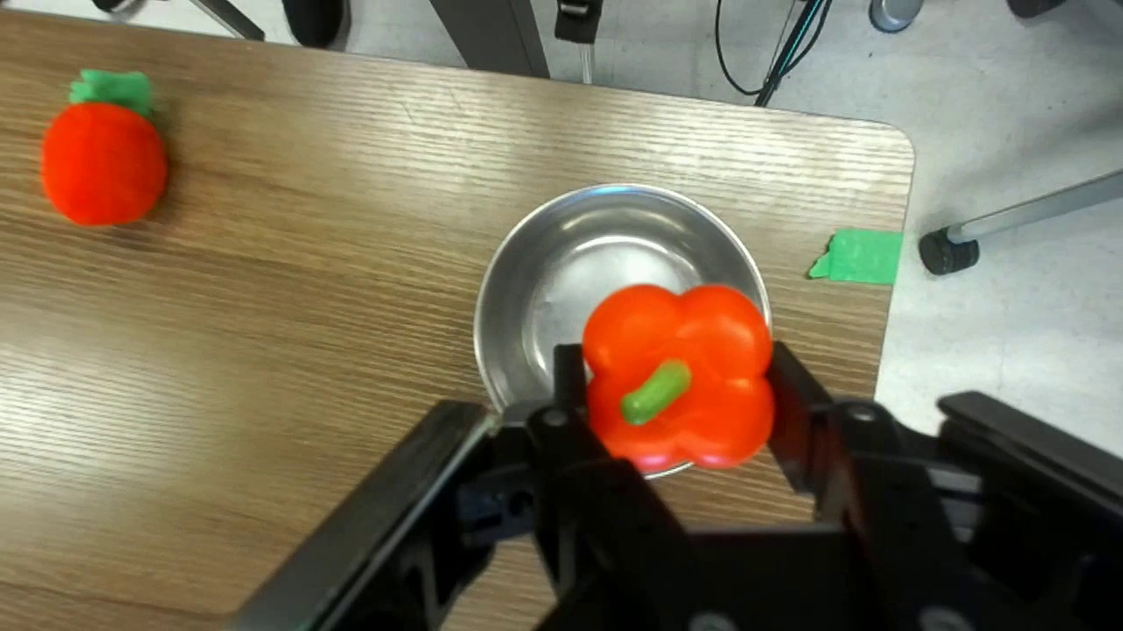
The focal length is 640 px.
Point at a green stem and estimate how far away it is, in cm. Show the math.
Position in the image: (655, 392)
Opposite edges: (624, 420), (687, 366)
Size in pixels = sqrt((687 - 624)**2 + (420 - 366)**2) = 83 px
Actual size ~ 2.1 cm
Distance from the camera = focal length * actual size / size in pixels = 640 * 2.1 / 83 = 16.2 cm
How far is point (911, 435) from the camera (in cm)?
12.4
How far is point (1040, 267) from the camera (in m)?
1.043
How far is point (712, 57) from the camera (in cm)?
107.0
